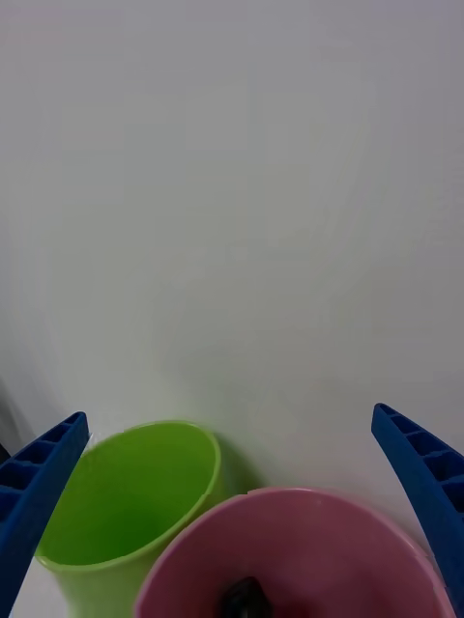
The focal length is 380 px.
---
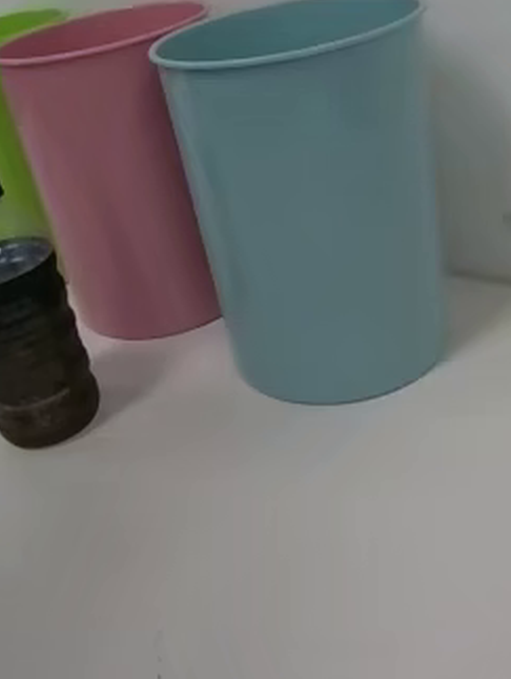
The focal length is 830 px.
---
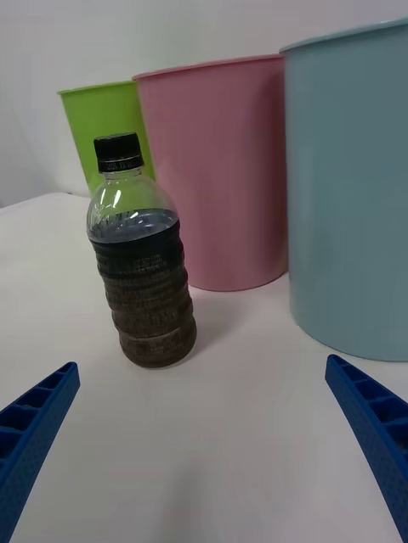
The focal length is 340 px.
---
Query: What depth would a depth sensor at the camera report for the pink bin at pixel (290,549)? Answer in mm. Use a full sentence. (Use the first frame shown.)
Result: Looking through the camera, the pink bin at pixel (290,549) is about 272 millimeters away.
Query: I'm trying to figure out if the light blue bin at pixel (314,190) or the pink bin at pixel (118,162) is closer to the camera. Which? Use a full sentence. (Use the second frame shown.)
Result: Depth-wise, of the light blue bin at pixel (314,190) and the pink bin at pixel (118,162), the nearer is the light blue bin.
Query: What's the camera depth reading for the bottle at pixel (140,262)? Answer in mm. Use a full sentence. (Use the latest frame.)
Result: Seen from the camera, the bottle at pixel (140,262) lies at a depth of 235 millimeters.
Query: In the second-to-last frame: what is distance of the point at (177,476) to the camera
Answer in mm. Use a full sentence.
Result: The scene depth at the point at (177,476) is 494 millimeters.
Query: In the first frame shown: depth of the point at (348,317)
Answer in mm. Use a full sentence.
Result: The image puts the point at (348,317) at a depth of 214 millimeters.
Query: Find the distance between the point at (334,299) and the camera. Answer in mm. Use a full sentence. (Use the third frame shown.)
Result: The scene depth at the point at (334,299) is 256 millimeters.
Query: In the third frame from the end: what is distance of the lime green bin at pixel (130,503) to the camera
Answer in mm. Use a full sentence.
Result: The image puts the lime green bin at pixel (130,503) at a depth of 407 millimeters.
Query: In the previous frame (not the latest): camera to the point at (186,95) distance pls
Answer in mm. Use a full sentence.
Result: The distance from the camera to the point at (186,95) is 439 millimeters.
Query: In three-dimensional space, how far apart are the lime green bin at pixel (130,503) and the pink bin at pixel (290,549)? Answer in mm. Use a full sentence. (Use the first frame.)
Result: The lime green bin at pixel (130,503) and the pink bin at pixel (290,549) sit about 206 millimeters from each other.
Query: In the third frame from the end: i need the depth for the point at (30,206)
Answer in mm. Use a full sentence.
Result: Relative to the camera, the point at (30,206) sits at a depth of 486 millimeters.
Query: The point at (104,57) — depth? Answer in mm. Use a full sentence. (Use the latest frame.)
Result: From where the picture was taken, the point at (104,57) is about 557 millimeters away.
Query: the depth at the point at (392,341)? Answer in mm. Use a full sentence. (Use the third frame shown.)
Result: In camera coordinates, the point at (392,341) has a depth of 246 millimeters.
